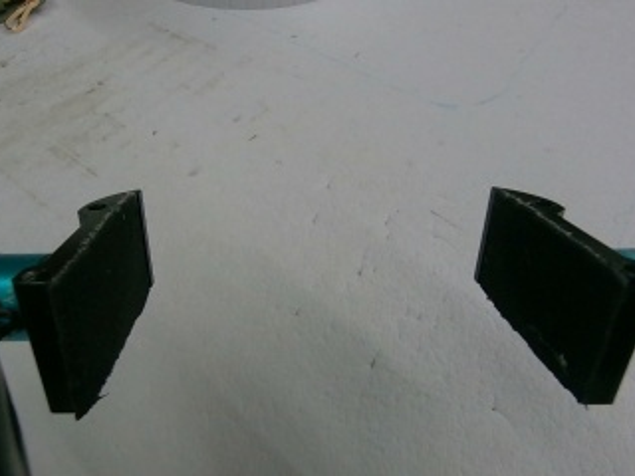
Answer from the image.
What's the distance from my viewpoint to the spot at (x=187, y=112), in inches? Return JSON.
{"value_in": 7.7}
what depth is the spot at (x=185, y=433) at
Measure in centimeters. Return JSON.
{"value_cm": 11.7}
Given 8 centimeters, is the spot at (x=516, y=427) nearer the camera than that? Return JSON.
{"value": false}
